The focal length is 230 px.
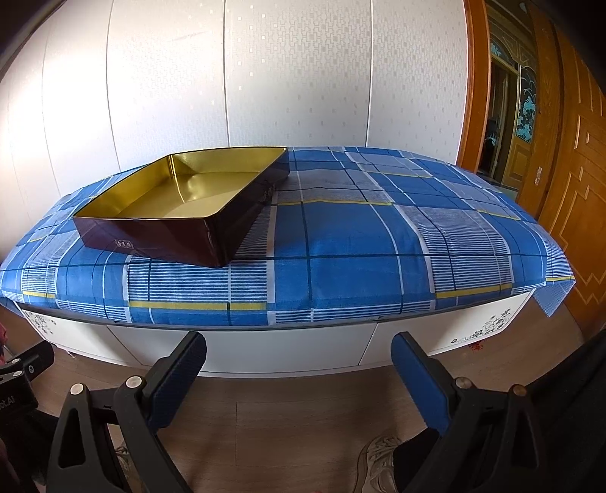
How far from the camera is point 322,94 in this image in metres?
0.460

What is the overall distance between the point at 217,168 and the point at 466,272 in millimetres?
459

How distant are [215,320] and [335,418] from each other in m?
0.443

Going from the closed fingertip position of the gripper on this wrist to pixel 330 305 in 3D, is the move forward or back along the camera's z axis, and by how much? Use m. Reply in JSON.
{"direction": "forward", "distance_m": 0.076}

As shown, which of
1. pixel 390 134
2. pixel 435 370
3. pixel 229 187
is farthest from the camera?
pixel 390 134

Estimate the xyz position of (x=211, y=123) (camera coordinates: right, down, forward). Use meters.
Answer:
(-0.222, -0.328, 0.484)

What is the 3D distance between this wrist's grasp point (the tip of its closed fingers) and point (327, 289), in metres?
0.084

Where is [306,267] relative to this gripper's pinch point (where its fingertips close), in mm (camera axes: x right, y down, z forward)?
(5, -24, 89)

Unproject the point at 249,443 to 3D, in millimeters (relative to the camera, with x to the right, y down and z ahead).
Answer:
(-121, 444, 403)

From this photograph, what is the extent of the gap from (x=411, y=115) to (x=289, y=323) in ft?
1.993

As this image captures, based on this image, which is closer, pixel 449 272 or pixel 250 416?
pixel 449 272

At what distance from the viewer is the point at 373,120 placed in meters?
0.506

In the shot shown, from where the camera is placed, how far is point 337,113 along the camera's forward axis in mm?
494

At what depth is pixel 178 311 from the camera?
0.678 ft

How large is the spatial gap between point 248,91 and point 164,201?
0.328 metres

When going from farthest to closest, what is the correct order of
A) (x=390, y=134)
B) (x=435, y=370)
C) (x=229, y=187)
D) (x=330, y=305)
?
(x=390, y=134)
(x=229, y=187)
(x=330, y=305)
(x=435, y=370)

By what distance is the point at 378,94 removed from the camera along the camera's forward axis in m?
0.457

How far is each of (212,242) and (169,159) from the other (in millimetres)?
360

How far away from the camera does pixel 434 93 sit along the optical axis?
440 millimetres

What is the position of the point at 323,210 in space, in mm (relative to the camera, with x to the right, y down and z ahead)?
(29, -56, 285)

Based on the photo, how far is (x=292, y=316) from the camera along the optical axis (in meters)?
0.205

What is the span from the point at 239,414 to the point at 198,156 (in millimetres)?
599

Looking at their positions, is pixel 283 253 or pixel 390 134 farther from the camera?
pixel 390 134

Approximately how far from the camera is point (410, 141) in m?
0.544

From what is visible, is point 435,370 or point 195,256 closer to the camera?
point 435,370

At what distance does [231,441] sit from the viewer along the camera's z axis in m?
0.403

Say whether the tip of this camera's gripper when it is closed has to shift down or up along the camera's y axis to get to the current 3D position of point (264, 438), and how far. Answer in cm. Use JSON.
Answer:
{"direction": "down", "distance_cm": 39.7}
